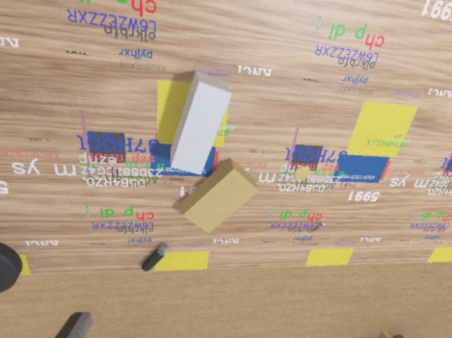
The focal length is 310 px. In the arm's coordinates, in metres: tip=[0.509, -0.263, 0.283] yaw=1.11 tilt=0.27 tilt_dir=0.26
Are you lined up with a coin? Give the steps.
Coin: pixel (302, 172)
Where the gripper would land: (202, 87)
Gap right in the image: about 0.132 m
Gap up in the image: about -0.139 m
Image right, in the arm's axes = (cos(yaw), sin(yaw)) = (cos(1.11), sin(1.11)) = (0.445, 0.896)
Image up, in the arm's axes = (-sin(yaw), cos(yaw)) = (-0.896, 0.445)
Move = gap right * image right + gap up * image up = 0.132 * (0.445, 0.896) + (-0.139) * (-0.896, 0.445) = (0.183, 0.056) m
New position = tip + move = (0.509, -0.263) + (0.183, 0.056) = (0.692, -0.207) m
Distance to move = sqrt(0.183^2 + 0.056^2) = 0.191 m
Lined up (within 0.02 m)? 0.191 >= 0.02, so no
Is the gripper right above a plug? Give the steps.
Plug: pixel (154, 257)
Where the gripper would land: (202, 87)
Gap right in the image: about -0.087 m
Gap up in the image: about -0.249 m
Image right, in the arm's axes = (cos(yaw), sin(yaw)) = (cos(1.11), sin(1.11)) = (0.445, 0.896)
Image up, in the arm's axes = (-sin(yaw), cos(yaw)) = (-0.896, 0.445)
Move = gap right * image right + gap up * image up = -0.087 * (0.445, 0.896) + (-0.249) * (-0.896, 0.445) = (0.184, -0.189) m
New position = tip + move = (0.509, -0.263) + (0.184, -0.189) = (0.693, -0.452) m
Distance to move = sqrt(0.184^2 + (-0.189)^2) = 0.264 m
Lined up (within 0.02 m)? 0.264 >= 0.02, so no
